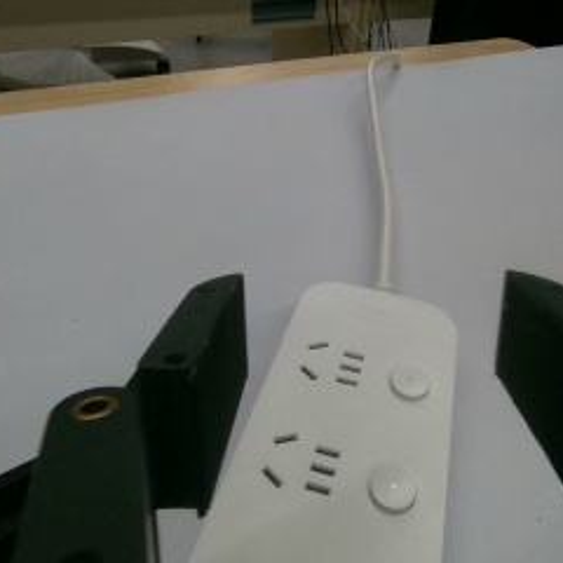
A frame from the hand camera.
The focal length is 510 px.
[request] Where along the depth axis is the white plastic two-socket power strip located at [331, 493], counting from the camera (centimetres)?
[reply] It's 15.2 cm away.
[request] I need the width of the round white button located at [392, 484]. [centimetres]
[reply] About 1.4 cm.
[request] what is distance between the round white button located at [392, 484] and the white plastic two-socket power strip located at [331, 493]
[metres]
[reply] They're about 0.019 m apart.
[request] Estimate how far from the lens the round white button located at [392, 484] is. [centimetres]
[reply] About 15.5 cm.
